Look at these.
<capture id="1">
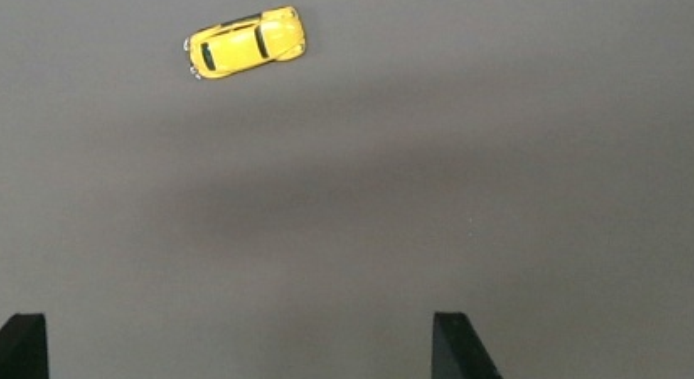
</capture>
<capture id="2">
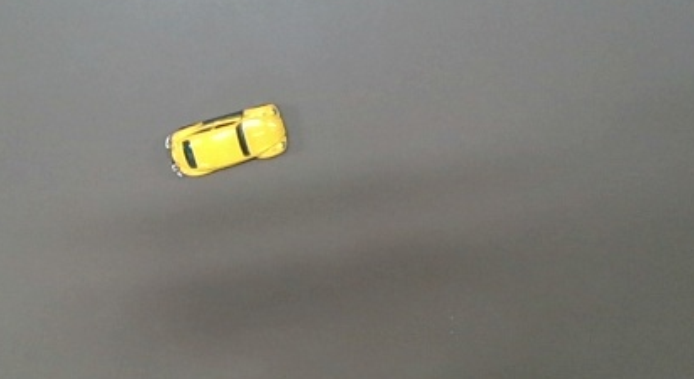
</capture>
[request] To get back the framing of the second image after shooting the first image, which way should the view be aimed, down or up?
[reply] Up.
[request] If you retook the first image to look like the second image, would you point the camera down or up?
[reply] Up.
